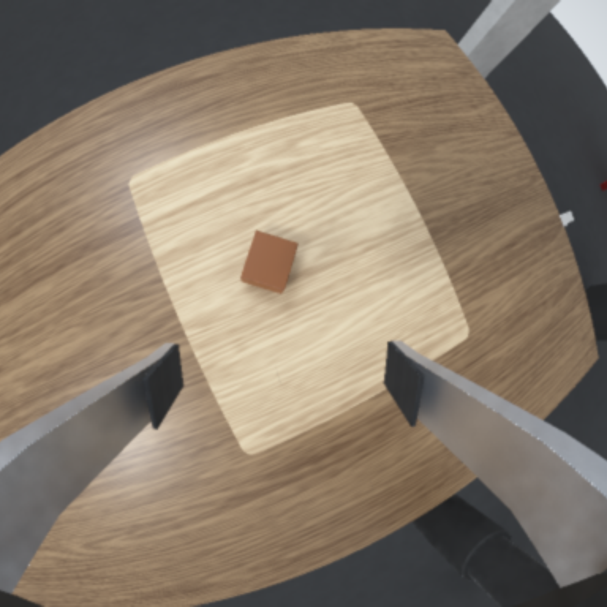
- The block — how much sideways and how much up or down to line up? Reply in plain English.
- You'd go 0.011 metres left and 0.030 metres up.
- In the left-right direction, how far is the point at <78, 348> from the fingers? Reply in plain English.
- It's 0.200 metres left.
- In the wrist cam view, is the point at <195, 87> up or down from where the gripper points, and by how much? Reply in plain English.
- Looks like 0.230 metres up.
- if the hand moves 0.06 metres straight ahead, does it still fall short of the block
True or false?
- true
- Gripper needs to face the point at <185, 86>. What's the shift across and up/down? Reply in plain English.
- Correction is 0.112 metres left and 0.234 metres up.
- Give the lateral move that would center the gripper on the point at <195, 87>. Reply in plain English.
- Maybe 0.100 metres left.
